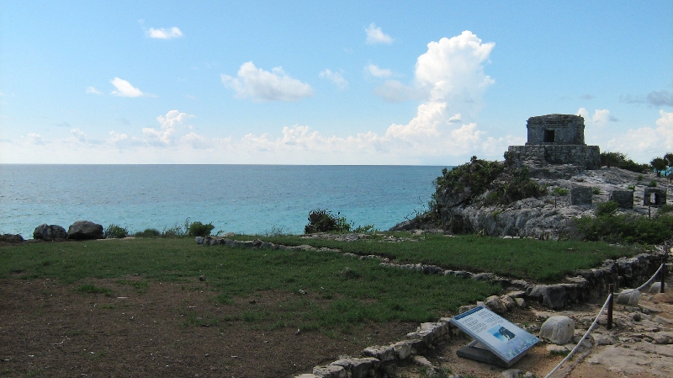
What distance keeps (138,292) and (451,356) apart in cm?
756

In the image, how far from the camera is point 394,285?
12234mm

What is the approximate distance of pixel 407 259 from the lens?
572 inches

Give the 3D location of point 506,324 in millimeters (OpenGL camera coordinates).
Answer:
(3150, -2504, -8633)

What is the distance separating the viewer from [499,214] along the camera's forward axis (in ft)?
84.1

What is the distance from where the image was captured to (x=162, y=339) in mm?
8273

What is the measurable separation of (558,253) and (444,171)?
19.4 m

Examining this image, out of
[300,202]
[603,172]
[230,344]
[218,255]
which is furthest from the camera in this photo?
[300,202]

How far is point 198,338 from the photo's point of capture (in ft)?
27.6

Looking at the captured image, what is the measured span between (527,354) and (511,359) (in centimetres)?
112

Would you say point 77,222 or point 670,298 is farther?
point 77,222

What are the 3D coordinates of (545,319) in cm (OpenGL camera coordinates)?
(473, -295, -1056)

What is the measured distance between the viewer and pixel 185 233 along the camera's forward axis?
25.8 metres

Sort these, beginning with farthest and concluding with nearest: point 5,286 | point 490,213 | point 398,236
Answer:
point 490,213 → point 398,236 → point 5,286

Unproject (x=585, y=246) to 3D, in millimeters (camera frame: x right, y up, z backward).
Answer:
(8744, -2012, -16422)

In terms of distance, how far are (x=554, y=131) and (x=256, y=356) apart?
31.3m

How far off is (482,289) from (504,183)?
18892mm

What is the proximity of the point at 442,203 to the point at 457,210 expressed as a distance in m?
2.27

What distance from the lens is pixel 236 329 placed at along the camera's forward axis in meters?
8.95

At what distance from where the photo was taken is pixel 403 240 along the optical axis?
19.2 m

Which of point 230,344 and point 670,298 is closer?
point 230,344

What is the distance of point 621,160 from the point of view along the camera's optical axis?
41.0 meters

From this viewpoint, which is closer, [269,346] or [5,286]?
[269,346]
